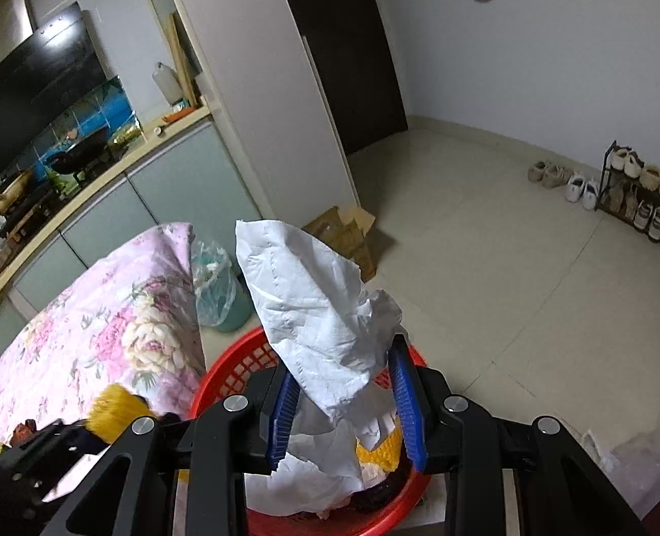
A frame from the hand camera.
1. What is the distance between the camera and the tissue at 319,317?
The tissue at 319,317 sits about 3.3 in away.
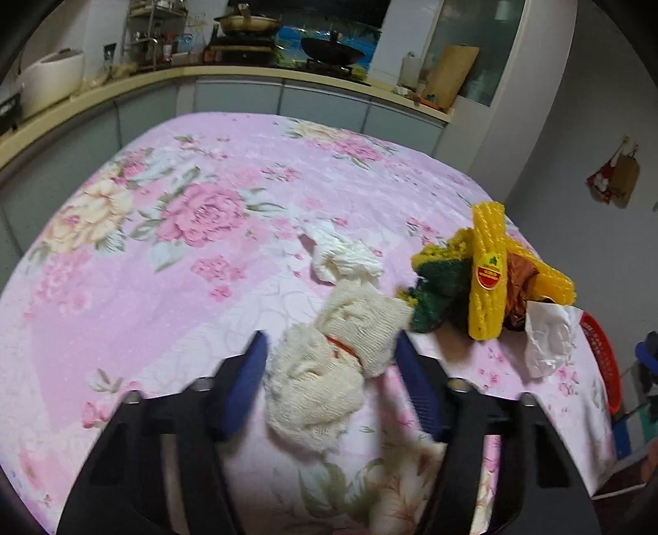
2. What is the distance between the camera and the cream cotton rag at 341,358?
The cream cotton rag at 341,358 sits about 4.1 in away.
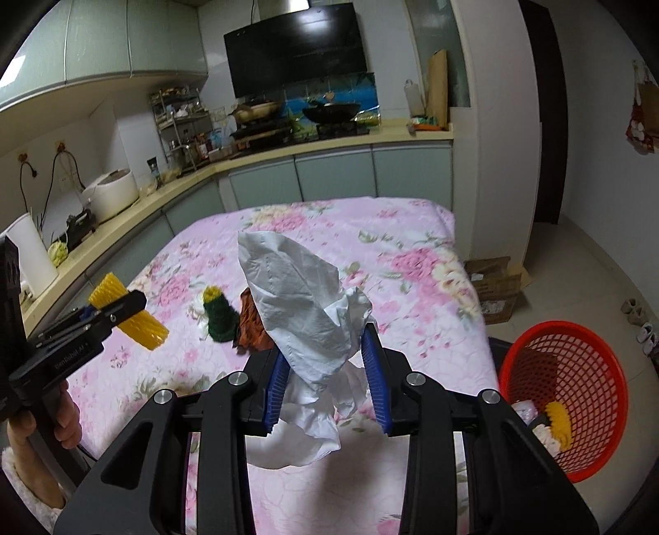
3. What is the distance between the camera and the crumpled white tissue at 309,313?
The crumpled white tissue at 309,313 sits about 3.3 in away.
